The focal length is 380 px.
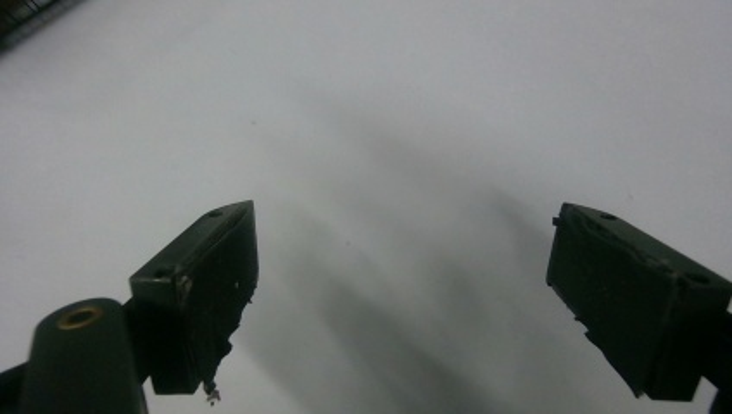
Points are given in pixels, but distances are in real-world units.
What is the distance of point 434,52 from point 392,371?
0.136 m

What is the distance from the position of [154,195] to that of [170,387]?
10.7 cm

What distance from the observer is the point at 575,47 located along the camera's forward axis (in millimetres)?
167

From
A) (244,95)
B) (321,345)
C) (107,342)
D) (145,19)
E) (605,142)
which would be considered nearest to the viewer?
(107,342)

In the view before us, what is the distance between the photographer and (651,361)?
0.066 m

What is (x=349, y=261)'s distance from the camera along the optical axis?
13.6 centimetres

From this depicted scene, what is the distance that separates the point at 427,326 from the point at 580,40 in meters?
0.145

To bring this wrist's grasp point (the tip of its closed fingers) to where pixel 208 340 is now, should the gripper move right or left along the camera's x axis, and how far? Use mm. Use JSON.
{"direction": "left", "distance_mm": 38}

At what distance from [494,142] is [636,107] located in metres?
0.061

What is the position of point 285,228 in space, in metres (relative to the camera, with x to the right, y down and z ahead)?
(-0.030, 0.008, 0.142)

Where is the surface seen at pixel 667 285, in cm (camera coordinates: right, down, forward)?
(5.1, 1.3, 6.3)

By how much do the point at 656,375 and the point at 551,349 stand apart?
0.057m

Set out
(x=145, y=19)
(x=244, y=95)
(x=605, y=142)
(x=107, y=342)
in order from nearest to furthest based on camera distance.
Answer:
(x=107, y=342)
(x=605, y=142)
(x=244, y=95)
(x=145, y=19)

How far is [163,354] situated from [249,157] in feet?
0.340

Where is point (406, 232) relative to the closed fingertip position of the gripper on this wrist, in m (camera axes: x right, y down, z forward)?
(0.006, 0.003, 0.026)

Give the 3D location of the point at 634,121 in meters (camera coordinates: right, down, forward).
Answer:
(0.108, -0.034, 0.150)

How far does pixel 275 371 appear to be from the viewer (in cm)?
12.3

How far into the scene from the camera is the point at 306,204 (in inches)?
5.74

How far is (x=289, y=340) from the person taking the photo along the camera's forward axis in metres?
0.126

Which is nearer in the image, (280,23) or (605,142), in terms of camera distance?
(605,142)

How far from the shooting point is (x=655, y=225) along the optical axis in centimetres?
13.3

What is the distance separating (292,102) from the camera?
16.6 centimetres

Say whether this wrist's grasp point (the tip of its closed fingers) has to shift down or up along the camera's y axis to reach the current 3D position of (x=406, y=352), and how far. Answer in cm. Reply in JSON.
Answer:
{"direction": "down", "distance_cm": 4.1}

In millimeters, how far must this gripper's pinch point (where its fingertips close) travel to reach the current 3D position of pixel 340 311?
38

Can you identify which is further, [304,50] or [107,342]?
[304,50]

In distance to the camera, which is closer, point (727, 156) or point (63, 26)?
point (727, 156)

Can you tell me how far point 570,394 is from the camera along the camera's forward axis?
0.374ft
